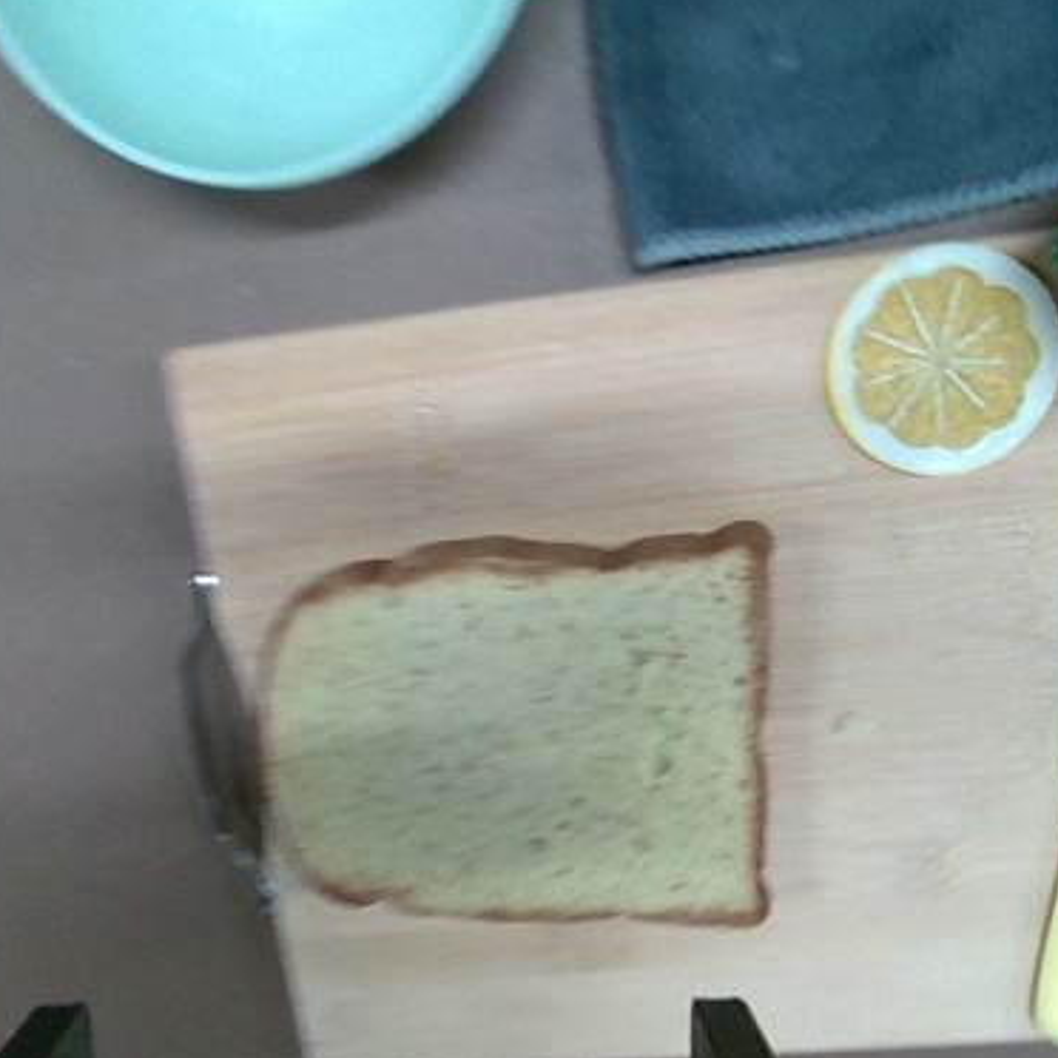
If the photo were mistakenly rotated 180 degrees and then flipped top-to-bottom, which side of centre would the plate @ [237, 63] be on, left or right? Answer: right
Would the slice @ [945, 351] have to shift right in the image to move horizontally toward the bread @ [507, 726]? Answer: no
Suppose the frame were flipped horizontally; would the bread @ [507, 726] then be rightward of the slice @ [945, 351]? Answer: yes
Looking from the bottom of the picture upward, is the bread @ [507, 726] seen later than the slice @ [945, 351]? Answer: no
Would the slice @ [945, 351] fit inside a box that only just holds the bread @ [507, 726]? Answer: yes
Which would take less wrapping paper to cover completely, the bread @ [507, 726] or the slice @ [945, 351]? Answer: the slice
